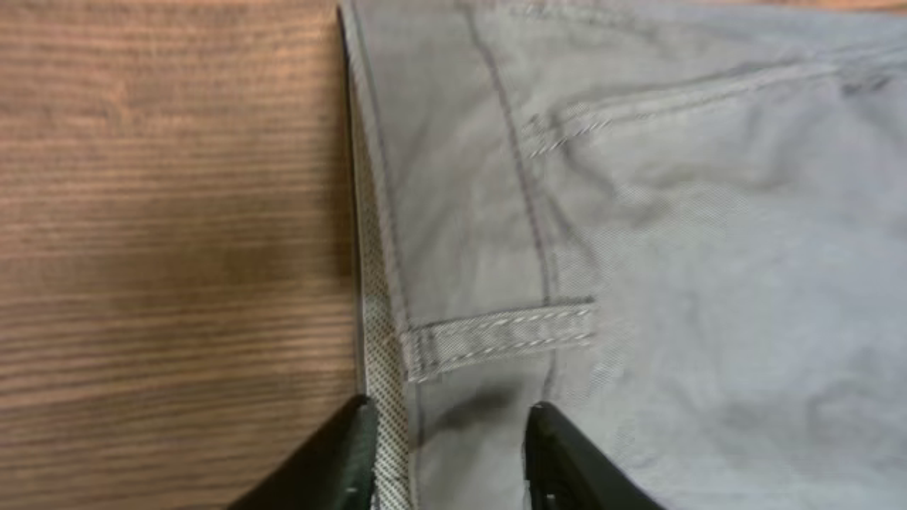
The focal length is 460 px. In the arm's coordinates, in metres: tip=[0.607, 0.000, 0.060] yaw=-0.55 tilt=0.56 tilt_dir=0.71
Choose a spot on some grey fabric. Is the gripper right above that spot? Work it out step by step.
Grey fabric: pixel (638, 153)
Spot straight below the gripper: (420, 373)
Error right in the picture ≈ 0.081 m
Error up in the picture ≈ 0.078 m
Picture right, in the arm's axes = (cos(yaw), sin(yaw)) = (cos(-0.55), sin(-0.55)) = (0.853, -0.523)
Picture up, in the arm's axes = (-sin(yaw), cos(yaw)) = (0.523, 0.853)
Move = error right · picture right + error up · picture up = 0.081 · (0.853, -0.523) + 0.078 · (0.523, 0.853) = (0.110, 0.024) m
Goal = tip + move = (0.607, 0.000) + (0.110, 0.024) = (0.717, 0.024) m
Length of the move = √(0.110² + 0.024²) = 0.113 m
Lined up (within 0.02 m)? 0.113 ≥ 0.02, so no
